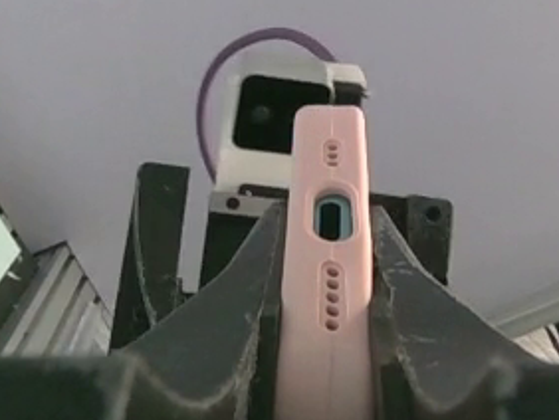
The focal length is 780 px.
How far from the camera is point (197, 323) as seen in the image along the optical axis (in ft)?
0.296

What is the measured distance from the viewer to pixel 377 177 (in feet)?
2.808

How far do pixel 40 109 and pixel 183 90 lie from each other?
15.1 cm

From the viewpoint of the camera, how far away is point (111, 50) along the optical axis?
0.795 m

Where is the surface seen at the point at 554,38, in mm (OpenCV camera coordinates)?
(290, -180, 784)

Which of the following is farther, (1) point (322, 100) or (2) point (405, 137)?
(2) point (405, 137)

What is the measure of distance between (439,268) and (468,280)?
603 mm

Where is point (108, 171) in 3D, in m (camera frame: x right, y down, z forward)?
(-0.185, -0.044, 0.855)

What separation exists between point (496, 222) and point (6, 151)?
54.6 centimetres

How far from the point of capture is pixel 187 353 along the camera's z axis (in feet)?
0.264

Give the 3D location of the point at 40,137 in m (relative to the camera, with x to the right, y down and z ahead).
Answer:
(-0.253, -0.079, 0.838)

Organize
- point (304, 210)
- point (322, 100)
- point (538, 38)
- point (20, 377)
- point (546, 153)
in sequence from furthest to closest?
point (546, 153) → point (538, 38) → point (322, 100) → point (304, 210) → point (20, 377)

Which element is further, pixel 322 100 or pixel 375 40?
pixel 375 40

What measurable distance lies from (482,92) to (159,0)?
1.153ft

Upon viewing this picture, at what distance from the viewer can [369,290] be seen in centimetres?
10.1

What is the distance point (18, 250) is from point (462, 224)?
478 millimetres

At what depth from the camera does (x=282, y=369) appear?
95 millimetres

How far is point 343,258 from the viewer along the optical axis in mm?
108

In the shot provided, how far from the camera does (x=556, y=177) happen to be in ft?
2.804

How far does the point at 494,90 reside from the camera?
0.810 metres

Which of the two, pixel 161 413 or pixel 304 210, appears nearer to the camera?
pixel 161 413

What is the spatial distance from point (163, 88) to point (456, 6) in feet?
1.039

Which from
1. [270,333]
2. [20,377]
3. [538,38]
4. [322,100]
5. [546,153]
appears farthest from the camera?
[546,153]
